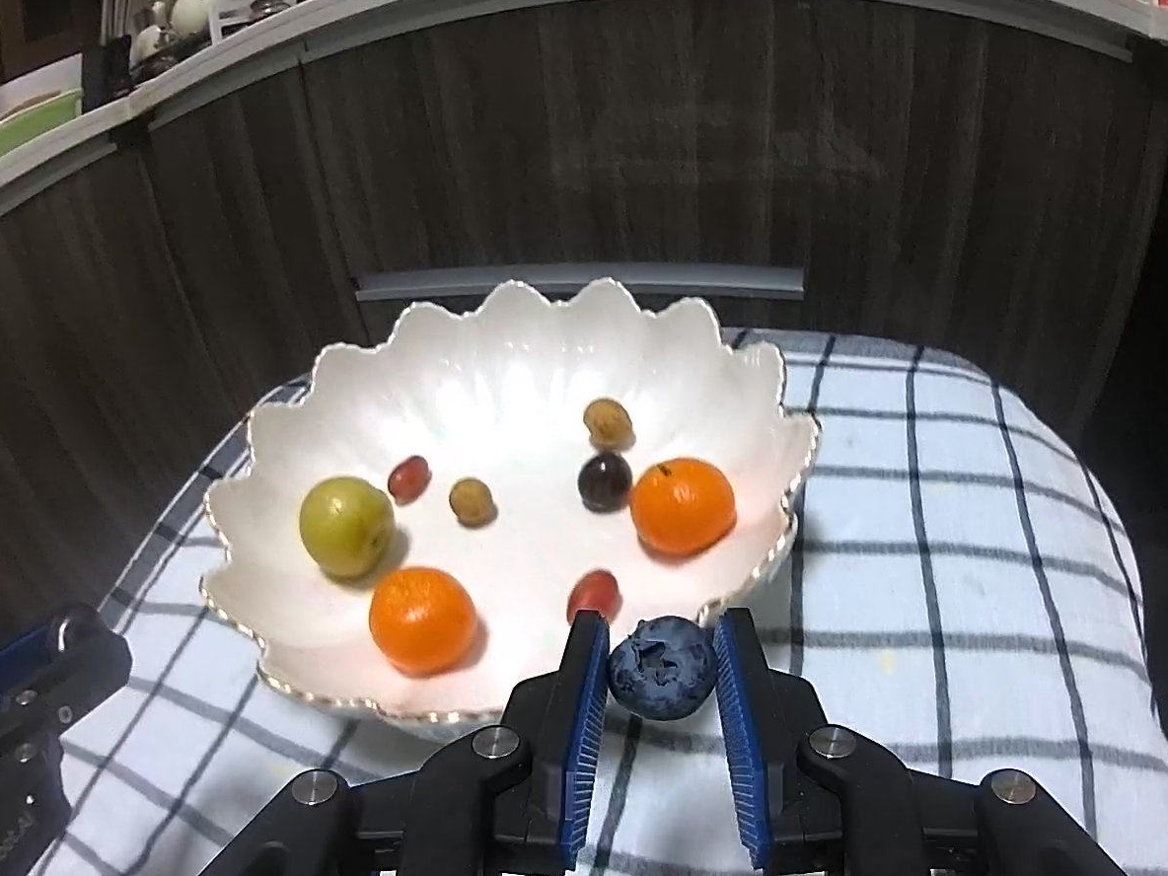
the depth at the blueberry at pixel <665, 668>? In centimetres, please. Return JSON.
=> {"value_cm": 10.8}
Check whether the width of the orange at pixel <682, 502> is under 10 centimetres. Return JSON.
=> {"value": true}
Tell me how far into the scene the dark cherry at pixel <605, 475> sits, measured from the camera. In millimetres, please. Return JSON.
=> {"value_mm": 292}
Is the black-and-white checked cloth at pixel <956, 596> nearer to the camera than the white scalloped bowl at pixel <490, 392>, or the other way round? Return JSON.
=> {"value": "black-and-white checked cloth"}
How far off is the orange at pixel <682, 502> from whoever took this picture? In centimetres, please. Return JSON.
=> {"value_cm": 25.9}
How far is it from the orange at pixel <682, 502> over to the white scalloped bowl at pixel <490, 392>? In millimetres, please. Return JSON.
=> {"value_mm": 167}
